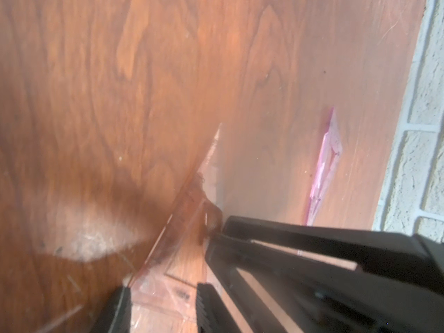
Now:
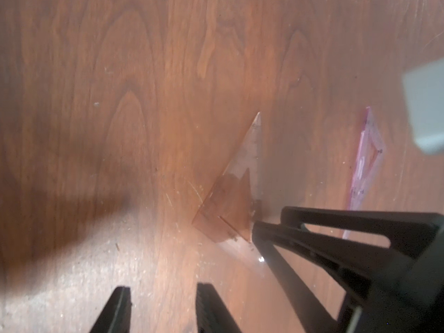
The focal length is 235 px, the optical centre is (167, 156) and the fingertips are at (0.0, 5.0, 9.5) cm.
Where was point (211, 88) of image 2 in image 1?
[144, 92]
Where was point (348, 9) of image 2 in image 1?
out of view
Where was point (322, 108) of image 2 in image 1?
[290, 112]
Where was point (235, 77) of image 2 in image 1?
[184, 73]
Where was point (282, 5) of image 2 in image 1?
out of view
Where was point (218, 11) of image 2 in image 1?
out of view
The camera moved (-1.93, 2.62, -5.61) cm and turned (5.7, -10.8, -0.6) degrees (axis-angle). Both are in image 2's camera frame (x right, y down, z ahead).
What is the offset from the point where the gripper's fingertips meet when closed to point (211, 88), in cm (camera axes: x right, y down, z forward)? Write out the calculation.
Match in image 1: (144, 92)
Lens distortion: small
Without the rotation = (144, 92) rotated by (-5.7, 10.8, 0.6) degrees = (189, 117)
Shift in y = 117 - 88 = 29 px
Pixels from centre = 117 - 156 = -39 px
Depth = (focal length · move down - pixels from centre · move ahead) / shift = (235 · 2.62 - (-39) · (-5.61)) / 29 = (615.7 - 218.79) / 29 = 396.91 / 29 = 13.7 cm
Right of the camera ≈ 2.6 cm
Down from the camera ≈ -3.7 cm
Offset = (right, down, depth) - fingertips = (2.6, -3.7, 13.7) - (0.0, 5.0, 9.5) = (2.6, -8.7, 4.2) cm
Would the fingertips close on that exact spot? no
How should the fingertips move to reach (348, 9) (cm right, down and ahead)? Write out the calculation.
Match in image 1: out of view, so can't triangulate
Depth ≈ 20.4 cm
Right of the camera ≈ 15.8 cm
Down from the camera ≈ -12.0 cm
Offset = (right, down, depth) - fingertips = (15.8, -12.0, 20.4) - (0.0, 5.0, 9.5) = (15.8, -17.0, 10.9) cm
Would the fingertips close on that exact spot? no
